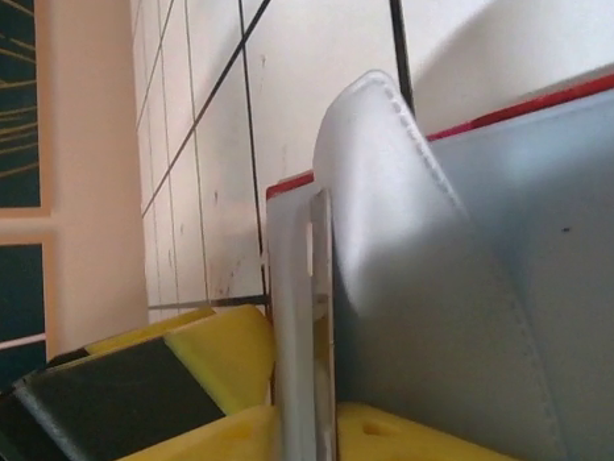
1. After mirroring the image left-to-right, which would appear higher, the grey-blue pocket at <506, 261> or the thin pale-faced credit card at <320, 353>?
the grey-blue pocket
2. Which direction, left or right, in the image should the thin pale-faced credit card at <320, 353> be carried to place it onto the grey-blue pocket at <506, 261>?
right
